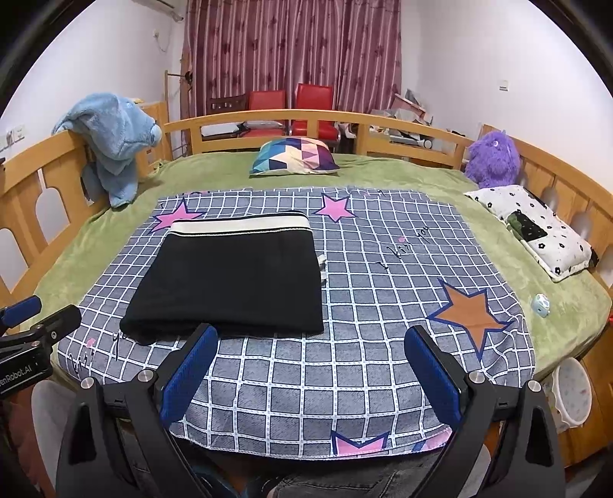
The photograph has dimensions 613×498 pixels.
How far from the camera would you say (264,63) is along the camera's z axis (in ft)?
5.71

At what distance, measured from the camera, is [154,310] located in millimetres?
300

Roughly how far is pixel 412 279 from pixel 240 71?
2.56 meters

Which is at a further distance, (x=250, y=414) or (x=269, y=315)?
(x=269, y=315)

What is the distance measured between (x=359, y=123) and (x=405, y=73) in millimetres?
1745

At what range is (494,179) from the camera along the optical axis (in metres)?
0.95

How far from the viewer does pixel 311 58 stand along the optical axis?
1.73m

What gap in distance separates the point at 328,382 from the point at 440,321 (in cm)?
22.5

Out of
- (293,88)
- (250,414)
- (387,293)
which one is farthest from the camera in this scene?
(293,88)

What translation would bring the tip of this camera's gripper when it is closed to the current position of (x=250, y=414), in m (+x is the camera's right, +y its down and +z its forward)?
(-0.078, 0.155, 0.116)

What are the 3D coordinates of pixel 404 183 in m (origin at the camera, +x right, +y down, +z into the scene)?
(0.408, -0.342, 0.942)

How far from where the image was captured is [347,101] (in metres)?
2.08

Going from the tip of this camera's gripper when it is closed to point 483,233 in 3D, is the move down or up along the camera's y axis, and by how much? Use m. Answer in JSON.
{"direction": "up", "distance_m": 0.130}

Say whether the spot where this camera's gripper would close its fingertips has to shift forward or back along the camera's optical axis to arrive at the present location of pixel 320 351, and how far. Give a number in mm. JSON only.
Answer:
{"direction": "forward", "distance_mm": 192}

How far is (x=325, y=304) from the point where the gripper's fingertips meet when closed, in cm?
27.0

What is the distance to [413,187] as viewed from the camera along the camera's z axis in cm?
91.4

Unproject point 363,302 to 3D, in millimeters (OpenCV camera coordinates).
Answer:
(91, 71, 404)

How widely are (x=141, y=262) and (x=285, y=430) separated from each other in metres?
0.47

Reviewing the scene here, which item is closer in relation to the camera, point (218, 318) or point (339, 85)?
point (218, 318)

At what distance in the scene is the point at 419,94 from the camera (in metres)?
1.86

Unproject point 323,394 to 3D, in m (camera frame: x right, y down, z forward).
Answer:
(0.015, 0.171, 0.269)

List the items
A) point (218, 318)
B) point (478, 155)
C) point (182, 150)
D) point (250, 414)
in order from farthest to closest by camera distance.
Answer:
point (182, 150), point (478, 155), point (218, 318), point (250, 414)

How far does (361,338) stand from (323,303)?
0.301 ft

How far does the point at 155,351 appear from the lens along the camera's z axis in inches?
11.35

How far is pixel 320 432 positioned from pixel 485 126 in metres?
1.75

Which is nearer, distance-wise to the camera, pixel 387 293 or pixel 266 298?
pixel 266 298

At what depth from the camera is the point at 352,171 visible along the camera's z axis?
98.3 cm
